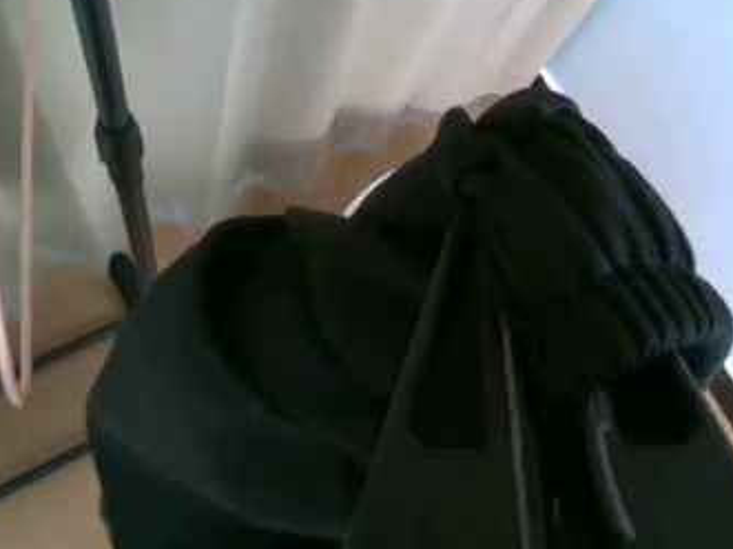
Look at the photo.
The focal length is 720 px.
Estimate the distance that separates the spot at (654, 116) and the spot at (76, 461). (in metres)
Approximately 1.18 meters.
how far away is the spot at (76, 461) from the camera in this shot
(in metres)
1.23 meters or so.
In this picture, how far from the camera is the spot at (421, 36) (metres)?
1.17 meters, roughly.
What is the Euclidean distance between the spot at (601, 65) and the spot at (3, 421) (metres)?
About 1.24 meters apart.
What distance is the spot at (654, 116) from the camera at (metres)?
About 1.34 meters from the camera.
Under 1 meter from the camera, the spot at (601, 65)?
No.
